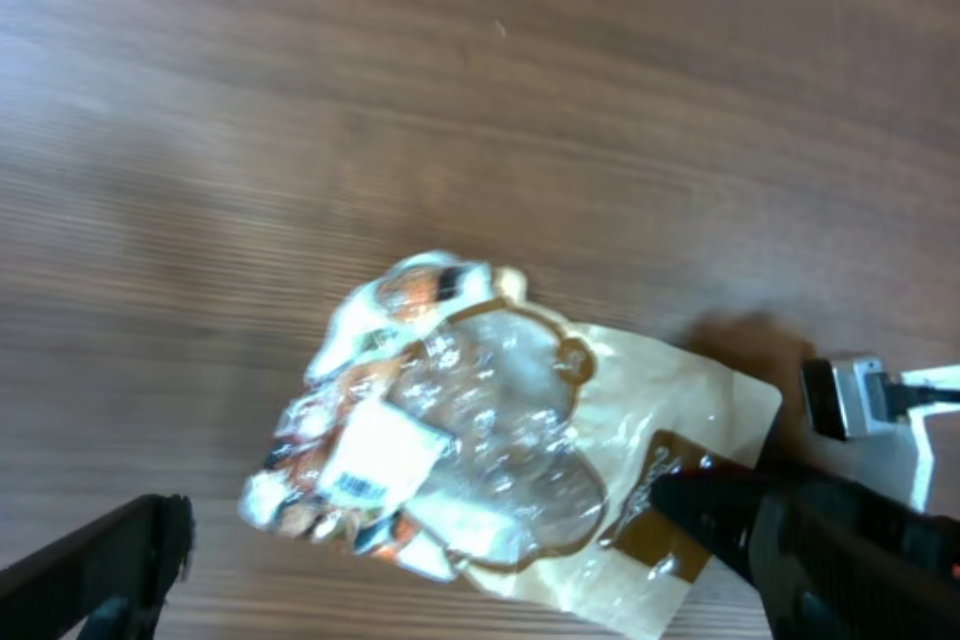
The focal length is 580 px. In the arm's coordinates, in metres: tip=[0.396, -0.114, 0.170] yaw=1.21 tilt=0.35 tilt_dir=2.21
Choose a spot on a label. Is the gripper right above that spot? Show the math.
Label: at (390, 447)
Going straight down, the gripper lands at: (388, 335)
Gap right in the picture ≈ 0.000 m
Gap up in the picture ≈ -0.051 m
Picture right, in the arm's axes = (cos(yaw), sin(yaw)) = (cos(1.21), sin(1.21)) = (0.353, 0.936)
Picture up, in the arm's axes = (-sin(yaw), cos(yaw)) = (-0.936, 0.353)
Move = gap right · picture right + gap up · picture up = 0.000 · (0.353, 0.936) + (-0.051) · (-0.936, 0.353) = (0.048, -0.018) m
Target = tip + move = (0.396, -0.114) + (0.048, -0.018) = (0.444, -0.132) m
Length of the move = √(0.048² + (-0.018)²) = 0.051 m
Lined up (within 0.02 m)? 0.051 ≥ 0.02, so no
